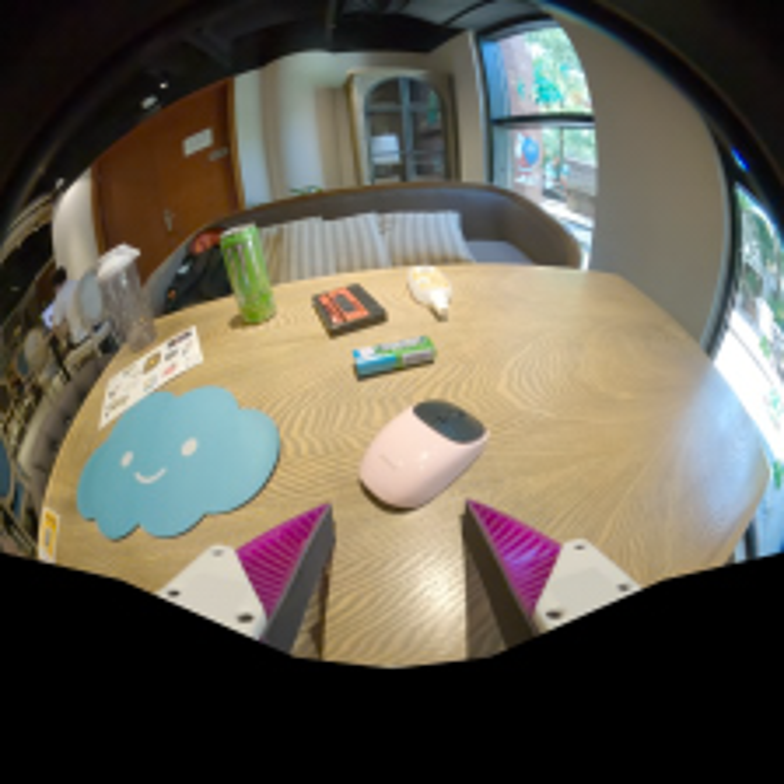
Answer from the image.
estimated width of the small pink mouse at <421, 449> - 2.2 inches
